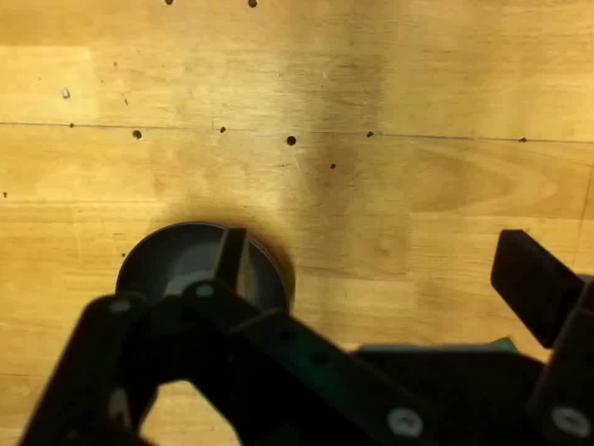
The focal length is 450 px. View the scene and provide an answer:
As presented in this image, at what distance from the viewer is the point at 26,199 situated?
49.9 cm

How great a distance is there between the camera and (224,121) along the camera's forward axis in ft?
1.510

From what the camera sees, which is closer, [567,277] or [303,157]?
[567,277]

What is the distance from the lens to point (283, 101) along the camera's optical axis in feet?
1.480

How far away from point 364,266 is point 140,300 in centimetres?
38.7

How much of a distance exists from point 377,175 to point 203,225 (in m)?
0.181

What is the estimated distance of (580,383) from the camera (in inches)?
3.06

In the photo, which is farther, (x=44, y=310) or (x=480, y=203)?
(x=44, y=310)

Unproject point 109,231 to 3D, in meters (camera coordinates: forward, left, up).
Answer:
(0.498, 0.206, -0.010)

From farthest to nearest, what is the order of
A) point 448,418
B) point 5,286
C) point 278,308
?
point 5,286
point 278,308
point 448,418

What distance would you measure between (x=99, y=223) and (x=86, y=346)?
0.442 meters

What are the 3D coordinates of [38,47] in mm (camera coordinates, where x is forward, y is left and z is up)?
(462, 264, 179)

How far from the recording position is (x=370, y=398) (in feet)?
0.236

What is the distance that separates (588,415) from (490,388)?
18 millimetres

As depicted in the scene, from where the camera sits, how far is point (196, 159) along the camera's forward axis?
0.472 m

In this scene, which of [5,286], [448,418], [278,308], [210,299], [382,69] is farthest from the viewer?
[5,286]

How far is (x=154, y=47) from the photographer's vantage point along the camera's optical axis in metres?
0.451

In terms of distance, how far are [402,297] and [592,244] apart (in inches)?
7.52

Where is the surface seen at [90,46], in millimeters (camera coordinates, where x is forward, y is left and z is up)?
(457, 208, 178)

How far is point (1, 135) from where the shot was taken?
0.485 m

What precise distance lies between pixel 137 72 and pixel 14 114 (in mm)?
144

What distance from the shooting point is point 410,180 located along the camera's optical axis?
17.94 inches

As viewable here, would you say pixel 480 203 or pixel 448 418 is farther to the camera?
pixel 480 203
